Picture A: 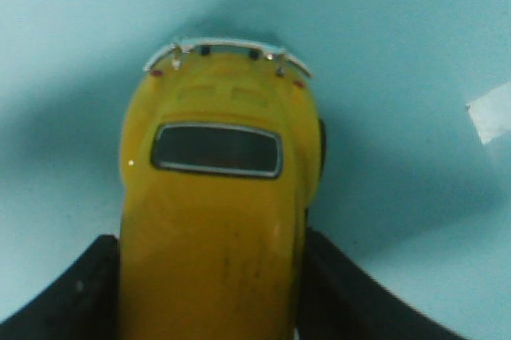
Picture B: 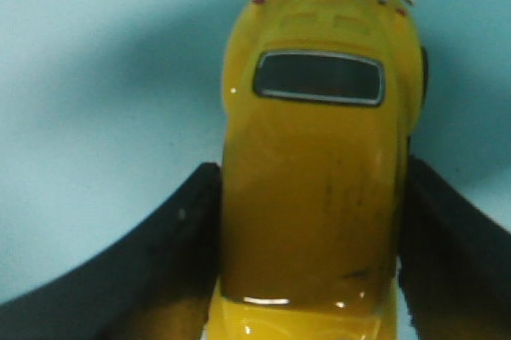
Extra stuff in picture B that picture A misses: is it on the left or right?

left

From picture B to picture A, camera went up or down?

up

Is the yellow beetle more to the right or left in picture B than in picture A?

right

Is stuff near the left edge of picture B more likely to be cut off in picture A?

yes

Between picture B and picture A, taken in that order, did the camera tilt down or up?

up

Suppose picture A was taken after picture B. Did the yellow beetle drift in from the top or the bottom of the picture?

the top

